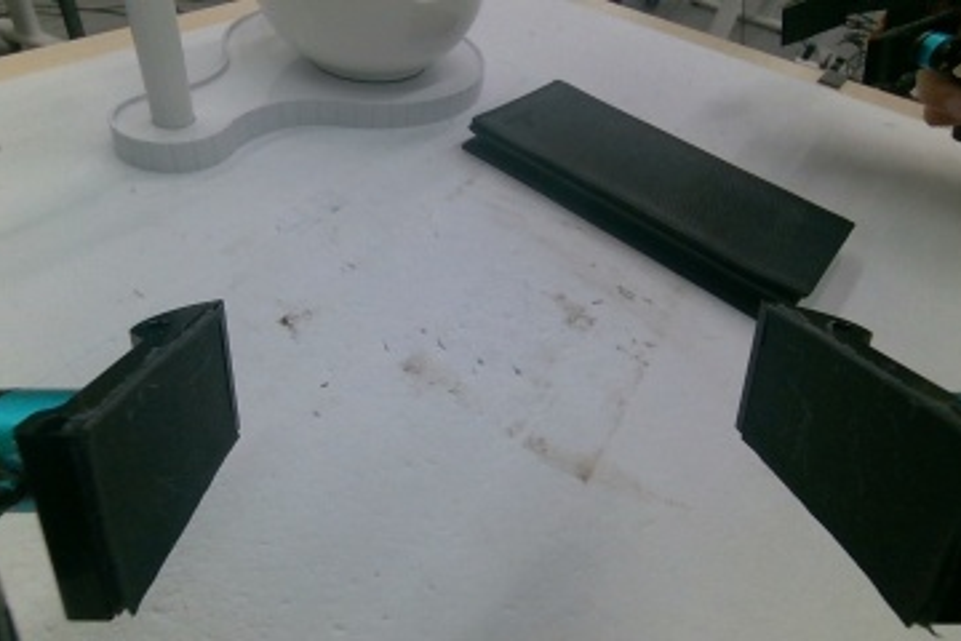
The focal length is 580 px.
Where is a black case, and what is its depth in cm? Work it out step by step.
Location: (674, 188)
Edges: (488, 112), (818, 277)
Apparent span = sqrt((818 - 488)^2 + (277 - 112)^2) = 369 px
Real span ≈ 18.3 cm
Distance = focal length * real span / apparent span = 580 * 18.3 / 369 = 28.8 cm
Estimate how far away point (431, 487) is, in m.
0.178
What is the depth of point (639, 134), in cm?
32.9
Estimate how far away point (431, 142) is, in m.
0.330
